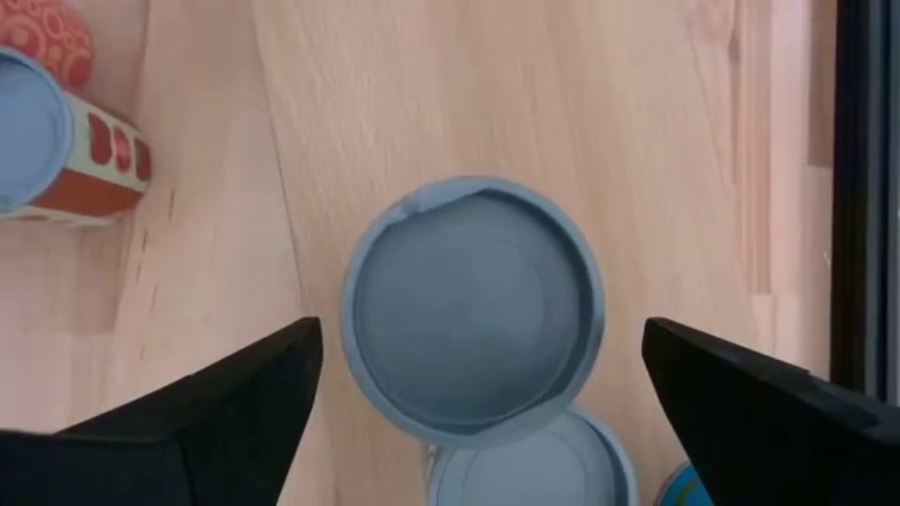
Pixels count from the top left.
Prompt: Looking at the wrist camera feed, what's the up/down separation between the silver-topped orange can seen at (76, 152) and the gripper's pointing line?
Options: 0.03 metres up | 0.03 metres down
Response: 0.03 metres up

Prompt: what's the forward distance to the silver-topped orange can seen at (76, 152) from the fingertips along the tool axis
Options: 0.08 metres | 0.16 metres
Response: 0.08 metres

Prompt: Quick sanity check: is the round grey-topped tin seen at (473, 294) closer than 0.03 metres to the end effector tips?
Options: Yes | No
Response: Yes

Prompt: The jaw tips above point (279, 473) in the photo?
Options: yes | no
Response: yes

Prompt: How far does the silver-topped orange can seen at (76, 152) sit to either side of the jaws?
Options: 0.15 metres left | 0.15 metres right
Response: 0.15 metres left

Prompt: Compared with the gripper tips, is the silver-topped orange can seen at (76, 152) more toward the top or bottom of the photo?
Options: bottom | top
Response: top

